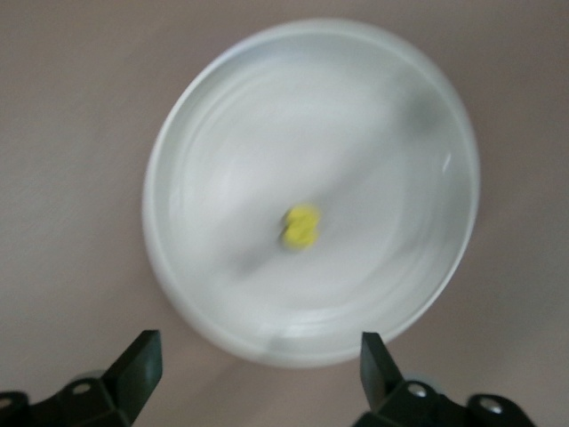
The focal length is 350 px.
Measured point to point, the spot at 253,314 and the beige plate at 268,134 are 11.3 cm apart.
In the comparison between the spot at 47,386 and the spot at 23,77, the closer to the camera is the spot at 23,77.
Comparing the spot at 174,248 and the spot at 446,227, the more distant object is the spot at 446,227.
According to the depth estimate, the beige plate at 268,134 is 20.4 cm from the camera.
